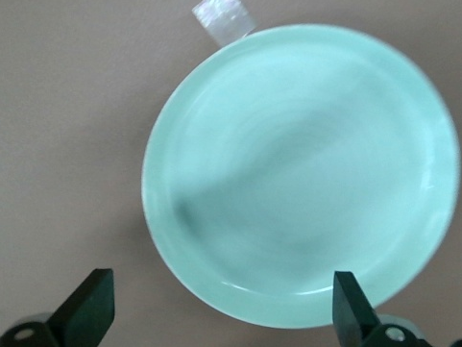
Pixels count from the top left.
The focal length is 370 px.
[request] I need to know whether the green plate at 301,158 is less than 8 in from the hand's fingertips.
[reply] yes
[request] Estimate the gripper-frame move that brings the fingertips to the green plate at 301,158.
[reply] 1.7 in to the right / 1.8 in up / 2.7 in forward
